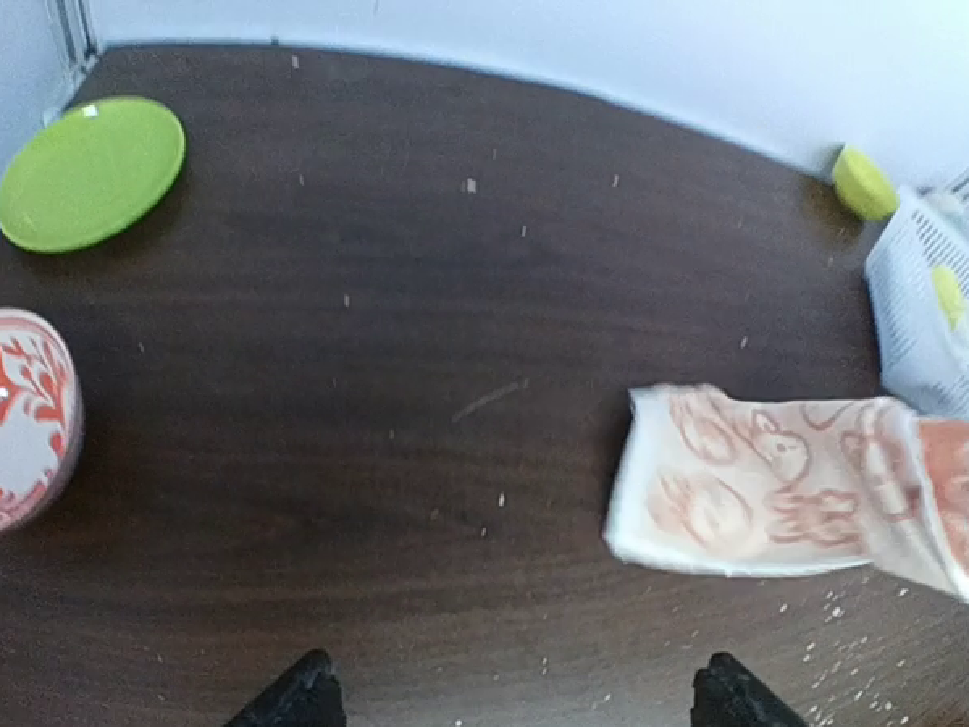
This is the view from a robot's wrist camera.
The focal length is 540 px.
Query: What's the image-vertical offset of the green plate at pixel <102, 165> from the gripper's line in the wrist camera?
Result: 12.4 centimetres up
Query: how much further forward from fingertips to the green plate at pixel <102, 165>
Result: 26.5 centimetres
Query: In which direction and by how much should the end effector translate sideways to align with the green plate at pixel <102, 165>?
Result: 29.7 centimetres to the left
